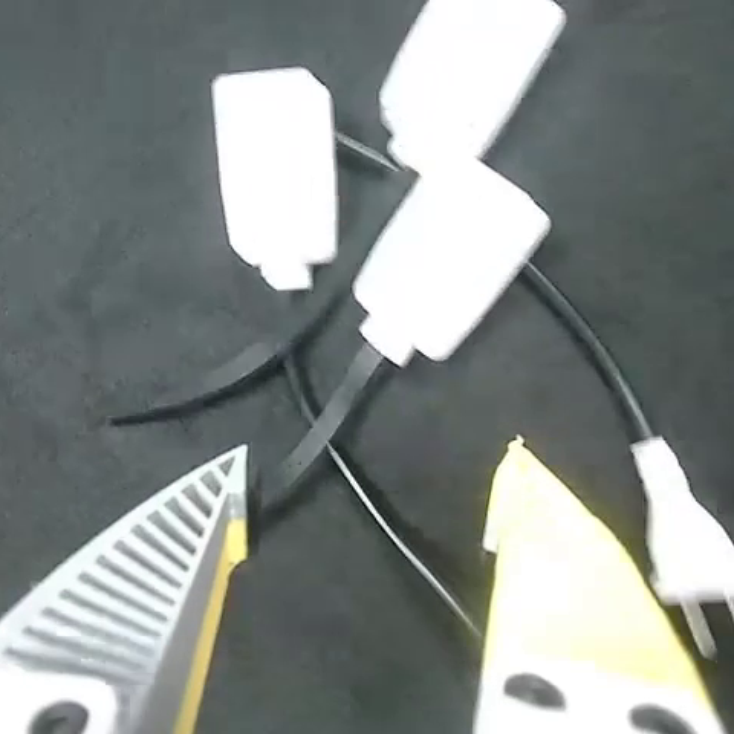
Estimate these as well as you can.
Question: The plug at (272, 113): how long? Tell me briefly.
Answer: Around 64 mm, longest side.

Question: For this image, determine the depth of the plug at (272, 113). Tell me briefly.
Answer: About 198 mm from the camera.

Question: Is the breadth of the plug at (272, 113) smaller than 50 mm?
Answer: yes

